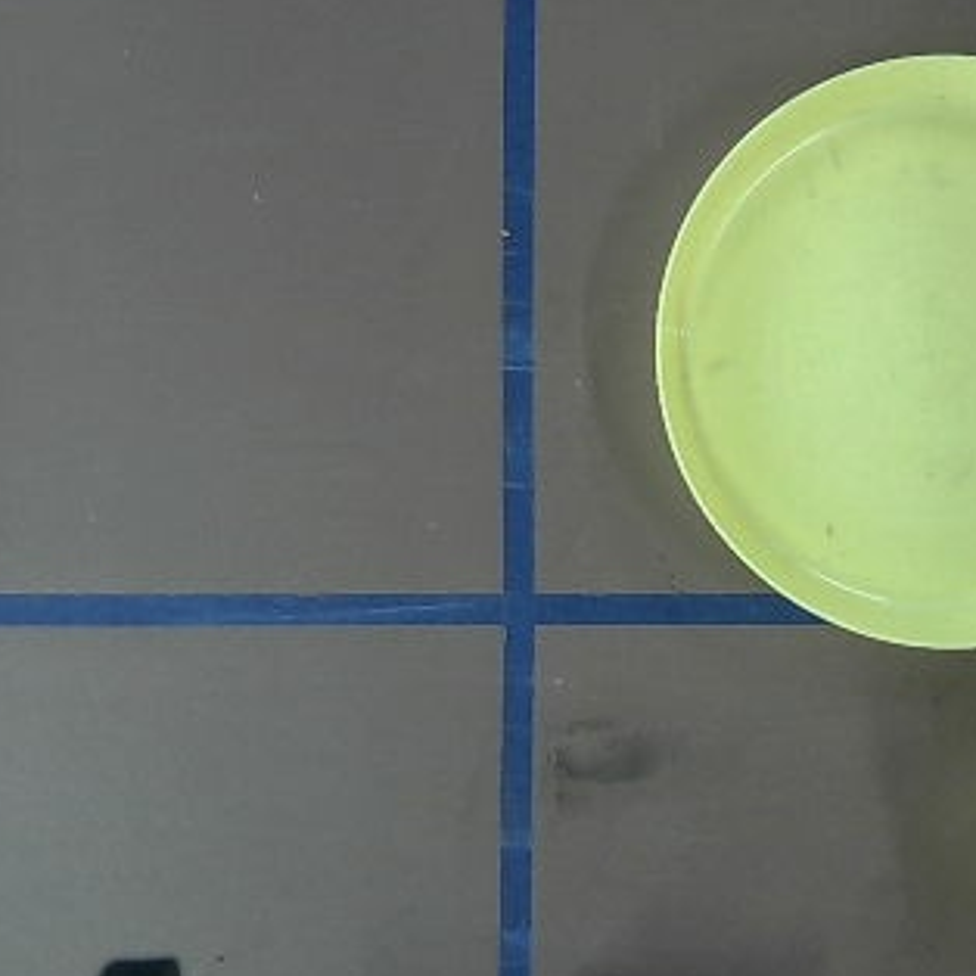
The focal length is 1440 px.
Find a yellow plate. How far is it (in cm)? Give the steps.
Location: (949, 309)
Endpoints: (946, 57), (946, 644)
Size in the image = 644 − 57 = 587 px
True size ≈ 18.4 cm
Depth = focal length × true size ÷ size in the image = 1440 × 18.4 ÷ 587 = 45.1 cm
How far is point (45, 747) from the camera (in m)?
0.446
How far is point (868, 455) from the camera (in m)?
0.460
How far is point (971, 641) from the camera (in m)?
0.443
